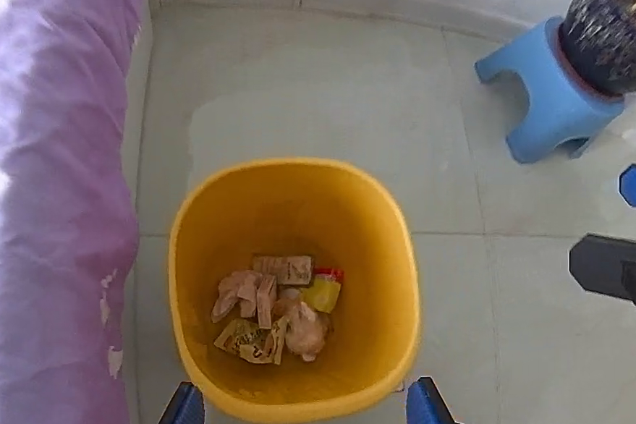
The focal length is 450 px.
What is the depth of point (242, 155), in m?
0.779
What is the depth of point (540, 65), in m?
0.721
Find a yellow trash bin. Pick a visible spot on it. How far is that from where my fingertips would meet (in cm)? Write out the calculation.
Where the fingertips would meet: pixel (304, 394), depth ≈ 13.1 cm
Yellow trash bin: pixel (326, 211), depth ≈ 47.7 cm
Forward = object depth − fingertip depth = 47.7 − 13.1 = 34.6 cm
Right of the fingertips ≈ 2.3 cm
Down from the fingertips ≈ -10.7 cm
Total distance = √(forward² + right² + down²) = √(34.6² + 2.3² + (-10.7)²) = 36.3 cm
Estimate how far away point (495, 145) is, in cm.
88.7
